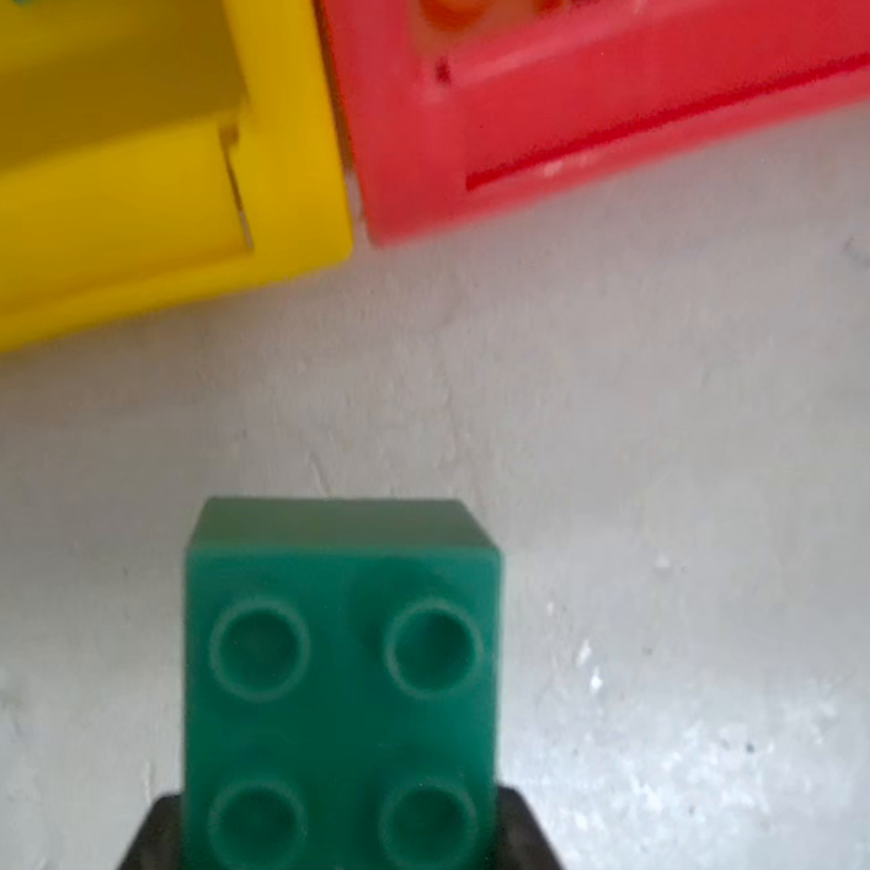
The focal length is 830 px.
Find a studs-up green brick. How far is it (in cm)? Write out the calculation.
Location: (340, 796)
Edges: (183, 807), (494, 811)
Apparent span = √((494 - 183)² + (811 - 807)²) = 311 px
Real span ≈ 3.0 cm
Distance = focal length × real span / apparent span = 830 × 3.0 / 311 = 8.0 cm
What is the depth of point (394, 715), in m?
0.079
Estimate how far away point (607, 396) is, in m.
0.158
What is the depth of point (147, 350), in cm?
16.1
